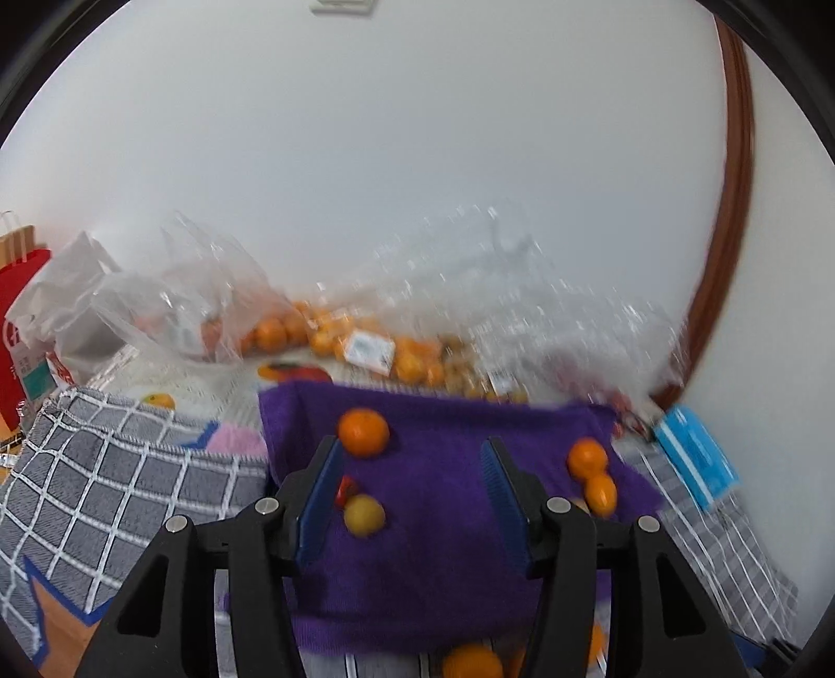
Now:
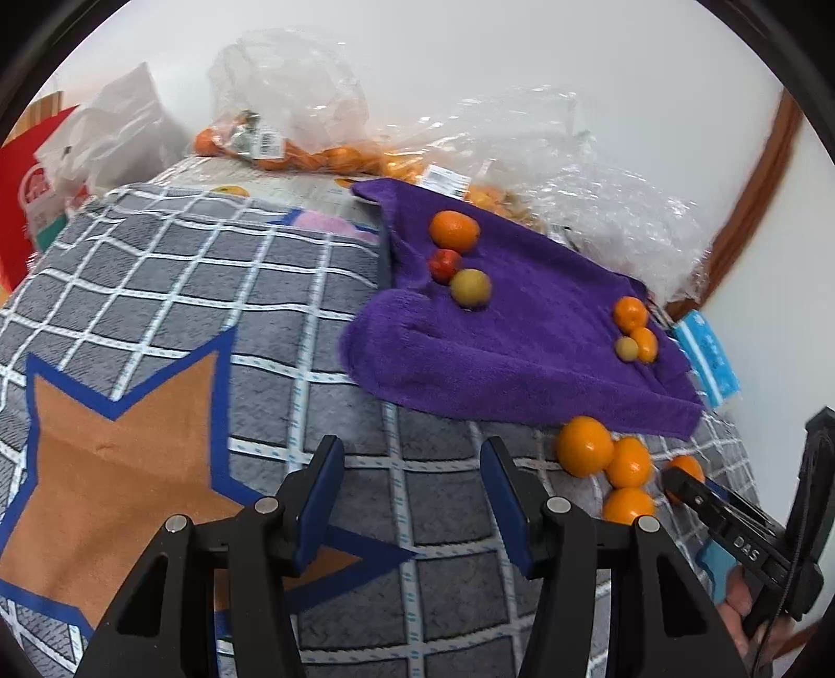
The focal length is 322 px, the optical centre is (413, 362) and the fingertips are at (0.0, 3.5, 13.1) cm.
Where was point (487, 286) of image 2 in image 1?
[381, 512]
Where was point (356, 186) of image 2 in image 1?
[259, 399]
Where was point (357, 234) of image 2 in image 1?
[265, 453]
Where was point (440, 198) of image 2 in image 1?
[348, 392]
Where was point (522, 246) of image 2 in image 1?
[453, 418]
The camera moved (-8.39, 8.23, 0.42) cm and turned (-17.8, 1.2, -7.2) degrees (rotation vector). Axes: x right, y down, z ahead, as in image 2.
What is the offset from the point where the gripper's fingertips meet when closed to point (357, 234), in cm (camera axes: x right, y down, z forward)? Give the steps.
Match in image 1: (265, 453)
Lens distortion: too large to triangulate
Depth by eye ~ 23.3 cm
Right of the camera ~ -4.3 cm
Down from the camera ~ -9.9 cm
Offset = (right, down, depth) - fingertips = (-4.3, -9.9, 23.3) - (0.0, 3.5, 13.1) = (-4.3, -13.4, 10.2) cm
Between the fingers? no
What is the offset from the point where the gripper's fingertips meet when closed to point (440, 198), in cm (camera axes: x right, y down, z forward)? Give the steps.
Match in image 1: (348, 392)
Lens distortion: small
Corrected for the turn = (348, 392) rotated by (17.8, -1.2, 7.2) degrees = (342, 282)
Parallax in x = 342 - 440 = -98 px
Pixels from centre = 342 - 413 = -71 px
Depth = (focal length * move right - pixels from centre * move ahead) / parallax = (322 * (-8.39) - (-71) * 0.42) / (-98) = (-2701.58 - (-29.82)) / (-98) = -2671.76 / (-98) = 27.3 cm
Right of the camera ~ 2.5 cm
Down from the camera ~ -15.5 cm
Offset = (right, down, depth) - fingertips = (2.5, -15.5, 27.3) - (0.0, 3.5, 13.1) = (2.5, -19.0, 14.2) cm
Between the fingers? no
